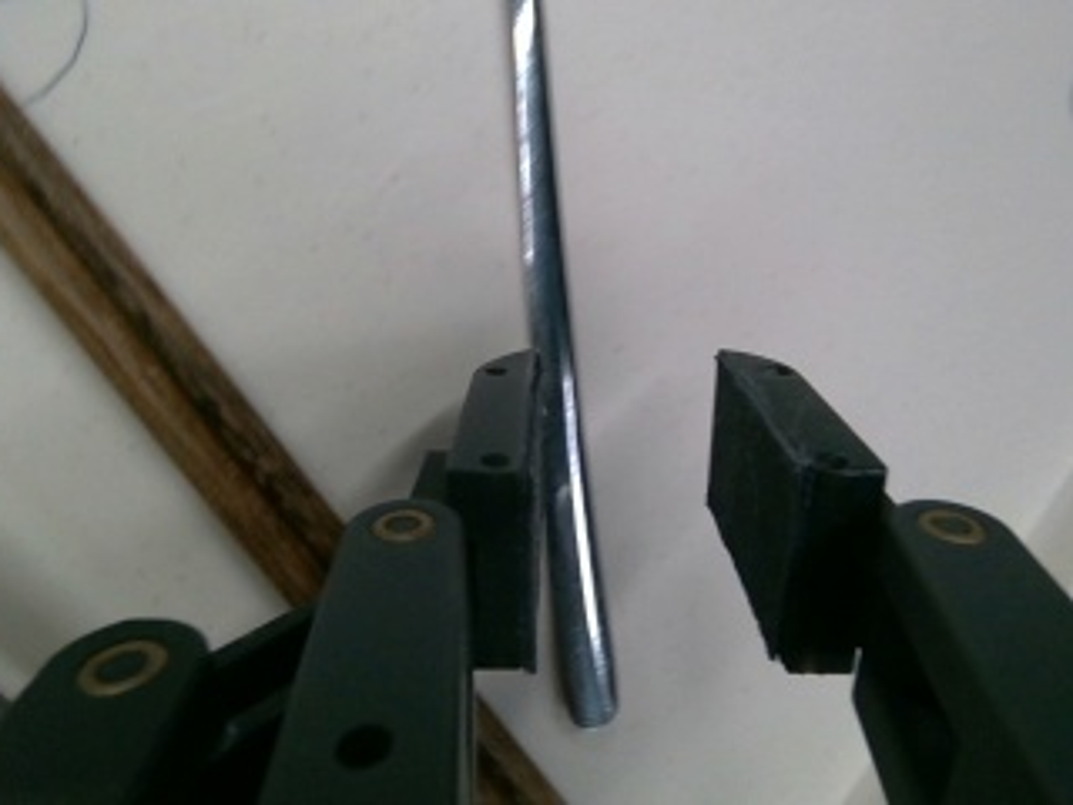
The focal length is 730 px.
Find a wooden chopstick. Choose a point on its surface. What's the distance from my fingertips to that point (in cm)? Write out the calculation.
Where the fingertips would meet: pixel (621, 415), depth: about 11.2 cm
Wooden chopstick: pixel (115, 320), depth: about 9.1 cm
Forward = object depth - fingertip depth = 9.1 - 11.2 = -2.1 cm
Right of the fingertips: about -6.5 cm
Down from the fingertips: about -1.2 cm
Straight-line distance = sqrt(forward^2 + right^2 + down^2) = sqrt((-2.1)^2 + (-6.5)^2 + (-1.2)^2) = 6.9 cm
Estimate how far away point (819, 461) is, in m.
0.077
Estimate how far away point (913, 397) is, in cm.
16.7
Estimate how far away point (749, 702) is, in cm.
14.6
